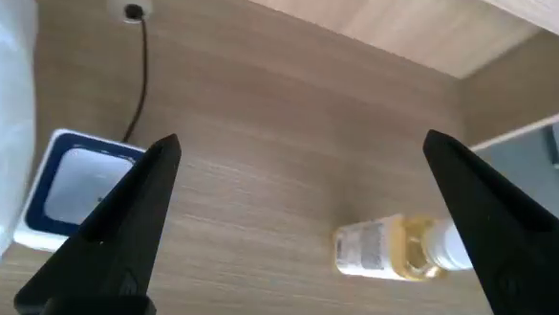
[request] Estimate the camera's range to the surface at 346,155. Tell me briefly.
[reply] Close to 45.3 centimeters.
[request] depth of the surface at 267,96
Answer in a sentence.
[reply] It's roughly 43.6 centimeters from the lens.
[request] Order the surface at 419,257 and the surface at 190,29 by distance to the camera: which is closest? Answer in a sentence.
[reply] The surface at 419,257 is nearer the lens.
